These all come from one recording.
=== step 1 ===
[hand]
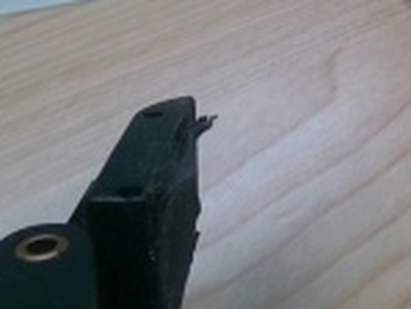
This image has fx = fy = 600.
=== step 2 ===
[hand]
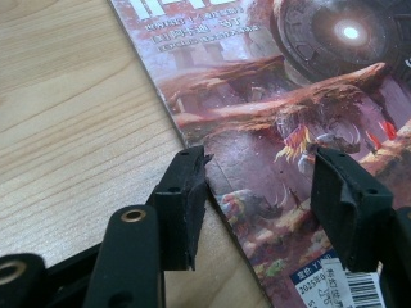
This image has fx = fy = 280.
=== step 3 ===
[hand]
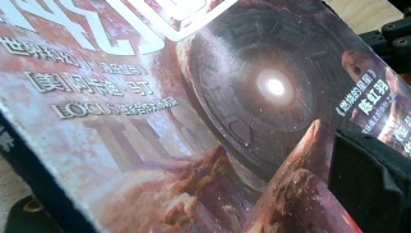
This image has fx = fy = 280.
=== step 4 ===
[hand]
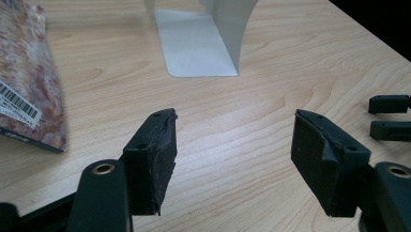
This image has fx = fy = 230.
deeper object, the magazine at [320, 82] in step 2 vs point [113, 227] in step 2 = magazine at [320, 82] in step 2
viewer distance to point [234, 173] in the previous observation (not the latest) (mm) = 94
